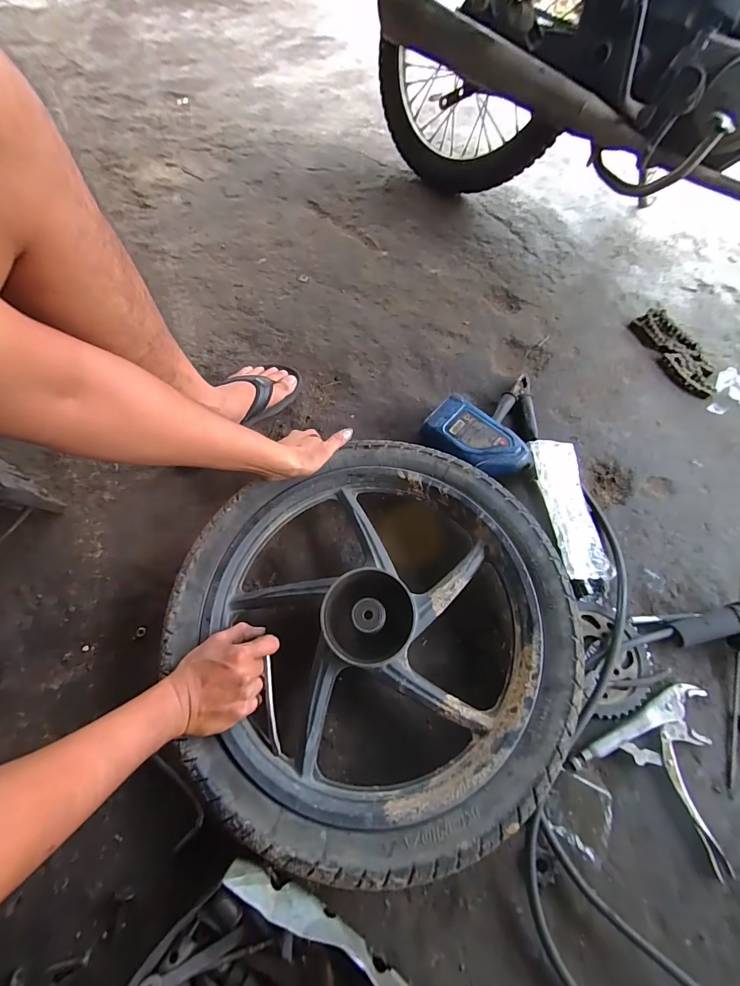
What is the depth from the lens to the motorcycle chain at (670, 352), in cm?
83.6
